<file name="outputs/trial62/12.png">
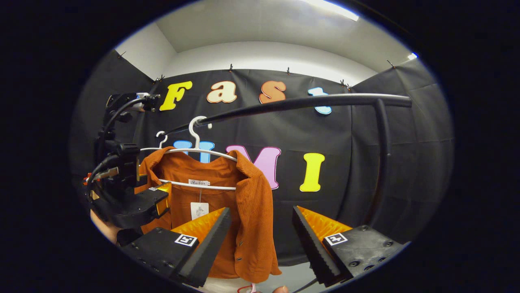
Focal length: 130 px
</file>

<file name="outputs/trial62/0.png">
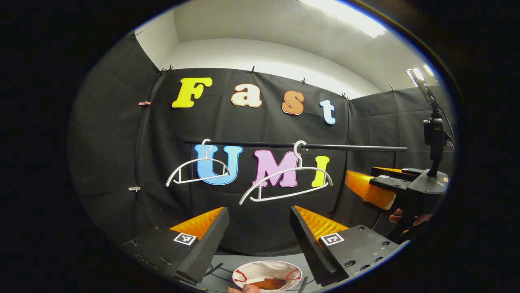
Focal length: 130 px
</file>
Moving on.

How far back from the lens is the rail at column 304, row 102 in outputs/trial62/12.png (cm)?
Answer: Somewhere near 14.9 cm.
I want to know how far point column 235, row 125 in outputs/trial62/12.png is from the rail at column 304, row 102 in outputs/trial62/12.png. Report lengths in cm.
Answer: About 69.8 cm, straight-line.
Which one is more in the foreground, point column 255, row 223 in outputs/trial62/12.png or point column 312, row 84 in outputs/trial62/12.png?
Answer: Point column 255, row 223 in outputs/trial62/12.png.
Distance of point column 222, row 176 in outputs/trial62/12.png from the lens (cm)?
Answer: Looks like 30.0 cm.
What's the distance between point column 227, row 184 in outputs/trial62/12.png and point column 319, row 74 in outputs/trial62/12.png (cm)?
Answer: It's about 140.4 cm.
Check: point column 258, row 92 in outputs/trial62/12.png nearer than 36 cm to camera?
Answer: No
